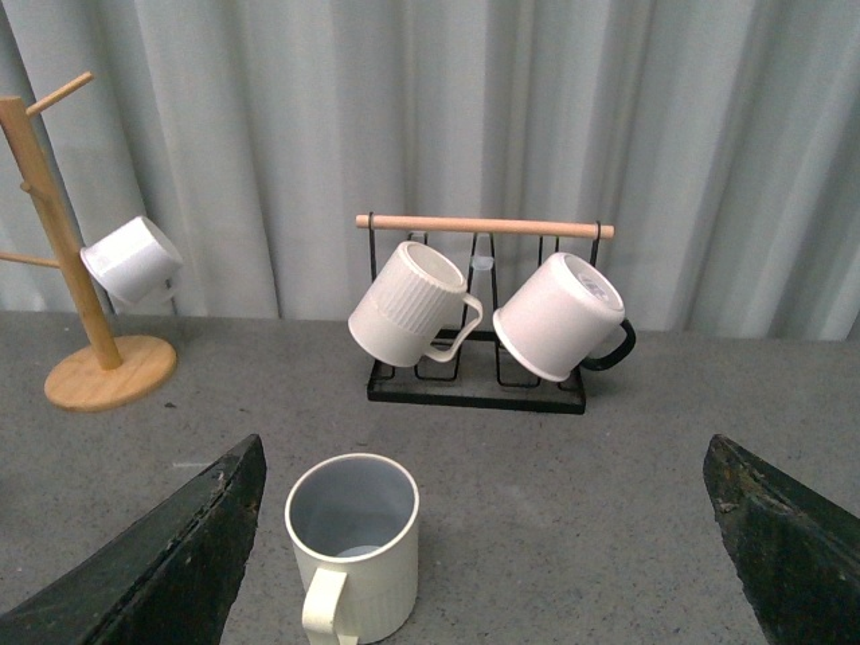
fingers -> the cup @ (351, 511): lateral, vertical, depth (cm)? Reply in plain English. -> 6.6 cm to the left, 23.9 cm down and 19.3 cm forward from the fingertips.
